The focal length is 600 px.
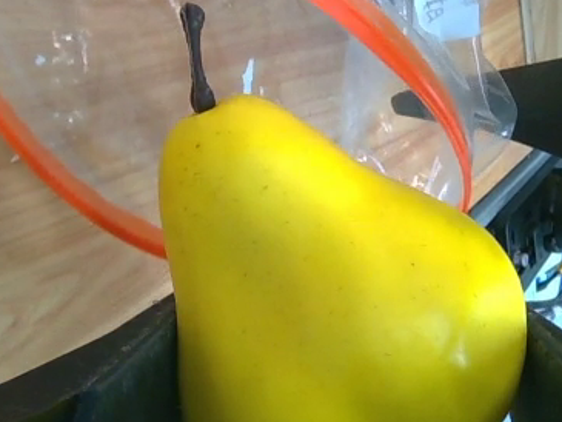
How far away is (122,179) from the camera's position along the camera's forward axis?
0.185m

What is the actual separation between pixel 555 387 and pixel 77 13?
0.151 metres

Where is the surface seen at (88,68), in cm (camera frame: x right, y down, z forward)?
(-5.2, -3.9, 17.5)

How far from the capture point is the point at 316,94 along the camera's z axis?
0.817ft

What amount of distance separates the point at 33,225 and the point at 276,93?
0.339 ft

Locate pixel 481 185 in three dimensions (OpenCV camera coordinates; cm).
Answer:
(13.2, -1.7, 38.5)

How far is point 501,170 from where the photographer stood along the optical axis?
411 mm

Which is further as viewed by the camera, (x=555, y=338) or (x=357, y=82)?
(x=357, y=82)

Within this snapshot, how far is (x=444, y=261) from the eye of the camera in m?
0.104

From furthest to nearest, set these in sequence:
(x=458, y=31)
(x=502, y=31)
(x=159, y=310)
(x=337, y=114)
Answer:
(x=502, y=31) → (x=337, y=114) → (x=458, y=31) → (x=159, y=310)

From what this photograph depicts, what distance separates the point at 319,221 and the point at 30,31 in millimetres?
102

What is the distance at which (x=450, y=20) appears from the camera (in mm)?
151

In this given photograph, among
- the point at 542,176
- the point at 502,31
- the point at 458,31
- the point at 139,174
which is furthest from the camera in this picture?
the point at 542,176

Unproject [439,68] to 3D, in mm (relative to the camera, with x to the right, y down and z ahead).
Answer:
(40, -36, 150)

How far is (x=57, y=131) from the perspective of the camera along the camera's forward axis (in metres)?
0.169

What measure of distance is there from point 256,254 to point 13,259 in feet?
0.276

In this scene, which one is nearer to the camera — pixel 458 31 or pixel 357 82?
pixel 458 31

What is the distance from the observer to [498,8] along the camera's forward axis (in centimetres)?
38.7

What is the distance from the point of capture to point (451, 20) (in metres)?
0.152

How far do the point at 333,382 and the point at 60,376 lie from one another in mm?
42

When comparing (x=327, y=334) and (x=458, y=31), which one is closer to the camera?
(x=327, y=334)

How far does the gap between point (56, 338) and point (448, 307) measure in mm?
116

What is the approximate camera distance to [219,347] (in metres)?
0.107
